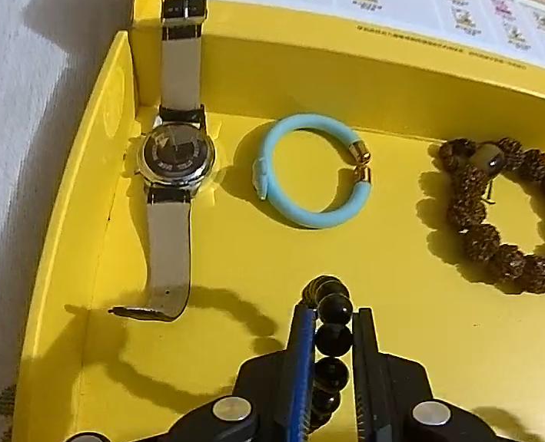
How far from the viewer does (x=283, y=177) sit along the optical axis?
0.237m

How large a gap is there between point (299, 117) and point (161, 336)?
5.05 inches

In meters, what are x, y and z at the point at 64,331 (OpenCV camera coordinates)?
(-0.081, 0.043, 0.168)

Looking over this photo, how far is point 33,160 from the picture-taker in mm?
213

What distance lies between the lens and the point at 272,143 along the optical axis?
23.1 centimetres

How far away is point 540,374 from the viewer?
0.204 m

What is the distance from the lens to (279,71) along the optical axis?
22.3cm

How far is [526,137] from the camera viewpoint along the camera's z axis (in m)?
0.248

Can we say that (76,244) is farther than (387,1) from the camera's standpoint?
No

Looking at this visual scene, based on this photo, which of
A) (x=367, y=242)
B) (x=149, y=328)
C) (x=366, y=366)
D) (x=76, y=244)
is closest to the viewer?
(x=366, y=366)

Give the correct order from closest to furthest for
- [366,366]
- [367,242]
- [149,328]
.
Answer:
[366,366] < [149,328] < [367,242]

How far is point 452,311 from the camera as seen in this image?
21.5cm

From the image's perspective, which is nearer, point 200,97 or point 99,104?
point 99,104

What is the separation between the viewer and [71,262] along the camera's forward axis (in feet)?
0.572

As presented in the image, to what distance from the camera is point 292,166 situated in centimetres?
24.0

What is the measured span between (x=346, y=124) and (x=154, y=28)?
114mm

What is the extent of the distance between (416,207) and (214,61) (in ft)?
0.413

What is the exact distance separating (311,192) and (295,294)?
2.10 inches

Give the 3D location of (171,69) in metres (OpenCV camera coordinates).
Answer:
(-0.049, -0.071, 0.213)

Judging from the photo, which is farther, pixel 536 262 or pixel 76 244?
pixel 536 262

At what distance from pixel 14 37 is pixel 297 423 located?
0.898 ft

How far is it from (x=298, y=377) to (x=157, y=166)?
0.156 meters

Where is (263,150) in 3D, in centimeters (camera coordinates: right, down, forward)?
(-0.5, -3.4, 22.8)
